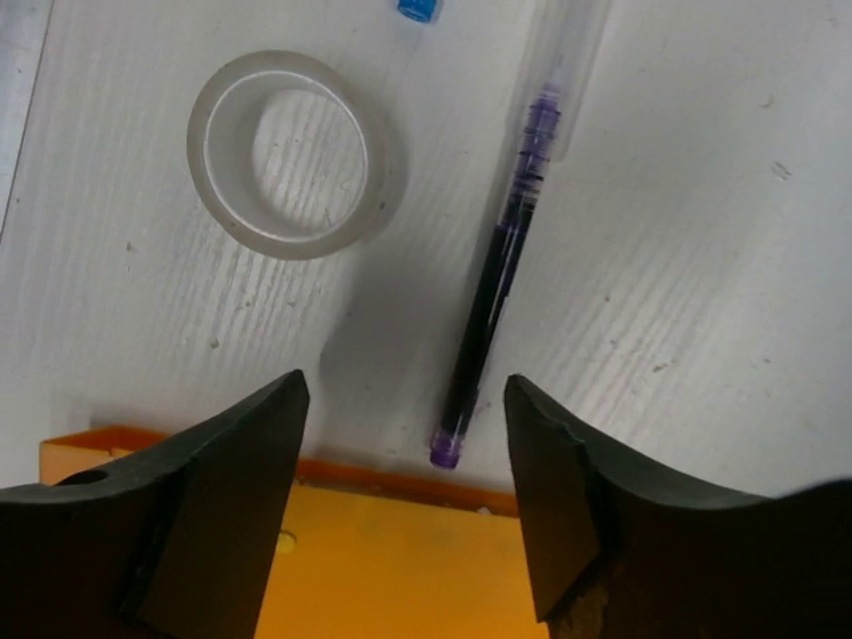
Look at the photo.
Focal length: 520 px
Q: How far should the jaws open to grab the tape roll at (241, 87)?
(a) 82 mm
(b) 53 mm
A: (b) 53 mm
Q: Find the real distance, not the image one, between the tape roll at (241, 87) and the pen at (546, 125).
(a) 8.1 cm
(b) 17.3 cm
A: (a) 8.1 cm
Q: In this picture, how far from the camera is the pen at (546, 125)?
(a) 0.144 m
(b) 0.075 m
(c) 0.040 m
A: (a) 0.144 m
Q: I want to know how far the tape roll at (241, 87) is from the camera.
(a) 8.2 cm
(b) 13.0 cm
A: (b) 13.0 cm
